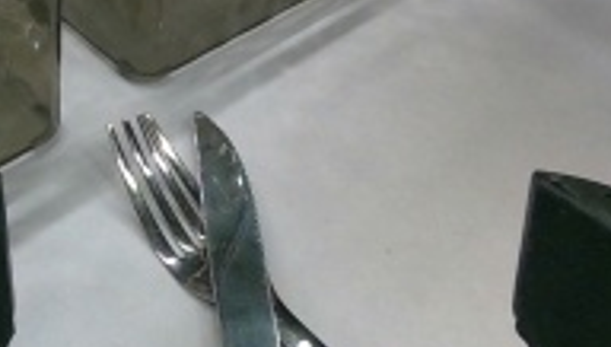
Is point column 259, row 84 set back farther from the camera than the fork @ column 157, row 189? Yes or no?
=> Yes
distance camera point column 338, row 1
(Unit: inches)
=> About 11.6 in
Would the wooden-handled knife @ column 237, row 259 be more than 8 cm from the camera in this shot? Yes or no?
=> Yes
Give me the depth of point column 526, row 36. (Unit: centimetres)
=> About 31.2 cm
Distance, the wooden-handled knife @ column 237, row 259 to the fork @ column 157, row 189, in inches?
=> About 1.3 in
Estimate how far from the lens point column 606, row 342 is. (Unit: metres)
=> About 0.086 m
